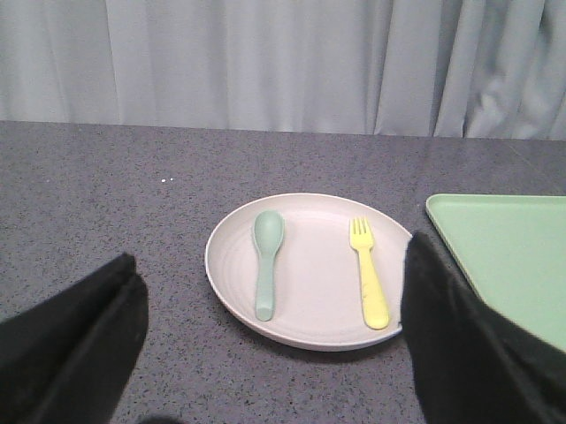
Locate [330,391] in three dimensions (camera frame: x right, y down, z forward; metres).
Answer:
(0.037, 0.158, 0.345)

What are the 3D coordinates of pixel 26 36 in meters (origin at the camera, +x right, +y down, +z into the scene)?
(-0.388, -0.235, 0.658)

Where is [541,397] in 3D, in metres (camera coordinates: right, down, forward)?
(0.038, 0.030, 0.065)

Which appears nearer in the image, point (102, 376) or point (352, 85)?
point (102, 376)

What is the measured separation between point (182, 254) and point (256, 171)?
0.204 meters

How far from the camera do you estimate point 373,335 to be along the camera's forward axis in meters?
0.388

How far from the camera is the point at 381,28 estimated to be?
2.223 ft

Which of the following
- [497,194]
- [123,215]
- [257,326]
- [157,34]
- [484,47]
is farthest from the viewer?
[484,47]

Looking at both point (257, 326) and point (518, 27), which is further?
point (518, 27)

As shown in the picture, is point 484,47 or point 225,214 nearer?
point 225,214

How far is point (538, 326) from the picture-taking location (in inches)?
16.24

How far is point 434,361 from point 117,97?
72.2cm

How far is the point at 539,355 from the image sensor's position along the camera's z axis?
0.228ft

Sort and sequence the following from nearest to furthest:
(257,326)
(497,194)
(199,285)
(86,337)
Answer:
1. (86,337)
2. (257,326)
3. (199,285)
4. (497,194)

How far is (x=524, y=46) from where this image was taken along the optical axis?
2.298 feet

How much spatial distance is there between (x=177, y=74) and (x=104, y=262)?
36.1 cm

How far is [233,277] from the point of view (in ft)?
1.443

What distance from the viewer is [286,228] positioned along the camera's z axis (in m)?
0.515

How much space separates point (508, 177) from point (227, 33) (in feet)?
1.596

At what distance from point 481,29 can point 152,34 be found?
0.512 meters

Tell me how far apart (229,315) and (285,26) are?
1.503 feet

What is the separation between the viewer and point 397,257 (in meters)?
0.470

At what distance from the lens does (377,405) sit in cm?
33.8
